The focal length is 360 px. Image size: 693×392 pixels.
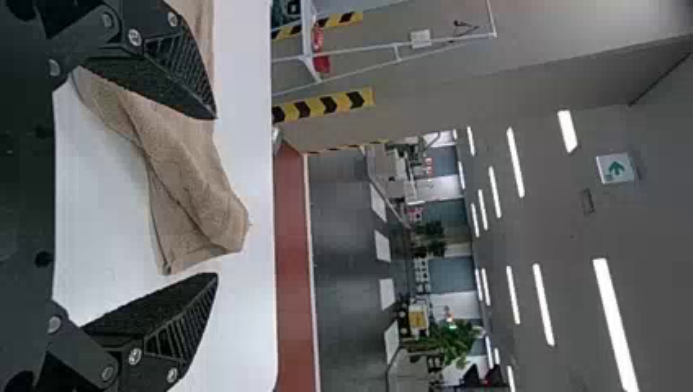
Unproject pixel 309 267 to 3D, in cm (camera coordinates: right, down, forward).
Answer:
(-37.7, 65.1, 318.2)

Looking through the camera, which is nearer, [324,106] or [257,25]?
[257,25]

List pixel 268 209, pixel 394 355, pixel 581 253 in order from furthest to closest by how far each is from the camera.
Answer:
pixel 394 355 > pixel 581 253 > pixel 268 209

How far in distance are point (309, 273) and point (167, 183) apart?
9.524ft

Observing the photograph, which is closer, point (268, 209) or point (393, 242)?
point (268, 209)

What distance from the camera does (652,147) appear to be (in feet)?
8.299

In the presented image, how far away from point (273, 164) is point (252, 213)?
219.6 cm

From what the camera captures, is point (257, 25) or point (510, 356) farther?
point (510, 356)

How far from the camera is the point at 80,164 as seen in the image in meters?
0.296

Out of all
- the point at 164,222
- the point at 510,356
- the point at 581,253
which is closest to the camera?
the point at 164,222

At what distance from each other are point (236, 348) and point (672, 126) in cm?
299.3

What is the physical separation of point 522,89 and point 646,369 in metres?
2.673

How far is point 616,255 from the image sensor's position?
3235mm

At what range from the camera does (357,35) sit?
246.6 centimetres

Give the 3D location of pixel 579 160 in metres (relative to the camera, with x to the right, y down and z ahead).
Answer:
(2.437, -0.361, 3.773)

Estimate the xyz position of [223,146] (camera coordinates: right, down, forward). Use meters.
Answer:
(-0.183, -0.069, 0.505)

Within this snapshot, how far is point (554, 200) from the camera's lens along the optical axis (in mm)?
4683

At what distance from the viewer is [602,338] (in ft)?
12.401

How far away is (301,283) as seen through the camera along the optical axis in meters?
2.961

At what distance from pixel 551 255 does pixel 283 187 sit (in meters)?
4.199

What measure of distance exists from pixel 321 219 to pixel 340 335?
1.282 meters

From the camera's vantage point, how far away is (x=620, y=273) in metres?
3.234

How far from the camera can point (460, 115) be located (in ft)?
8.804
